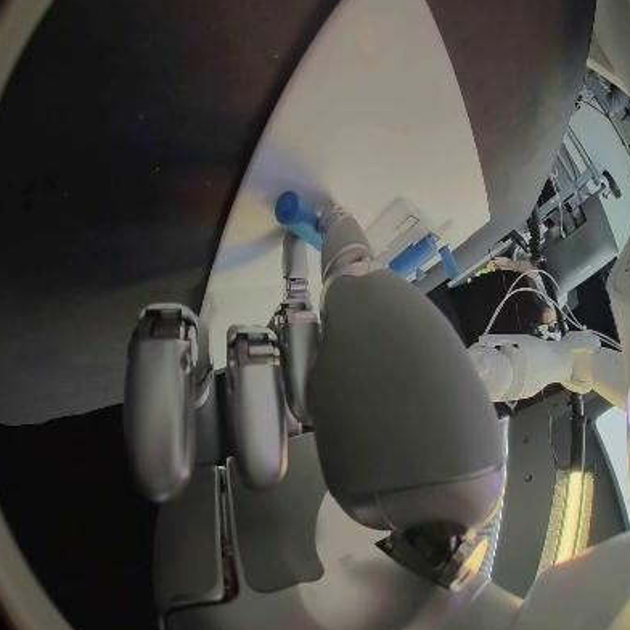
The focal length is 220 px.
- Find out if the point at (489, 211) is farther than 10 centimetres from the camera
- yes
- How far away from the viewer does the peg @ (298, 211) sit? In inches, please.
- 3.9 inches
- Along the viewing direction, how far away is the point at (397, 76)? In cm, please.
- 6.3 centimetres
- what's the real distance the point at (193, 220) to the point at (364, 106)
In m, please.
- 0.089 metres
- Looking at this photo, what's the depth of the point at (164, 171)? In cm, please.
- 6.7 centimetres
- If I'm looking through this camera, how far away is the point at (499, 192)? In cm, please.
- 20.0 centimetres
